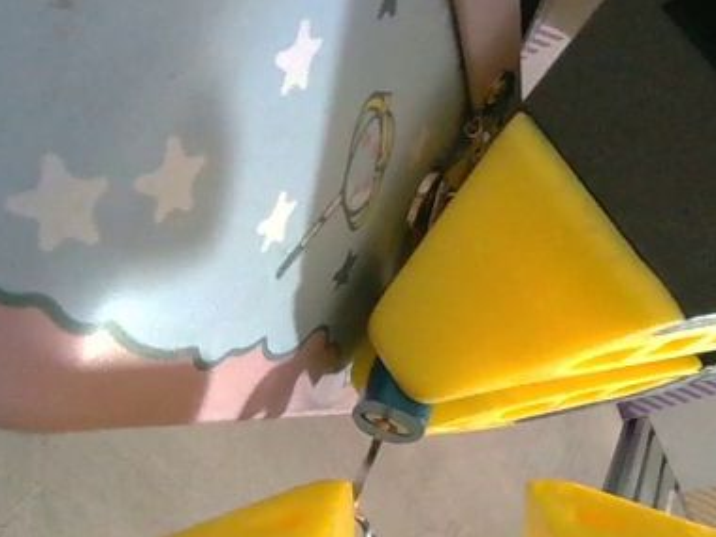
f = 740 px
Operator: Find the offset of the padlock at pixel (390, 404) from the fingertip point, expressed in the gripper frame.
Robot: 0.7 centimeters to the left, then 0.5 centimeters up, then 1.7 centimeters forward
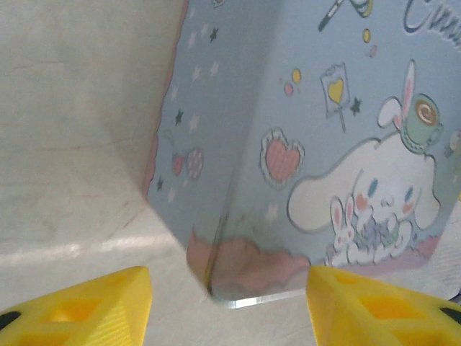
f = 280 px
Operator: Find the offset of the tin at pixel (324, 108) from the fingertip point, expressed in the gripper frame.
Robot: 3.1 centimeters to the right, then 5.1 centimeters up, then 2.4 centimeters forward
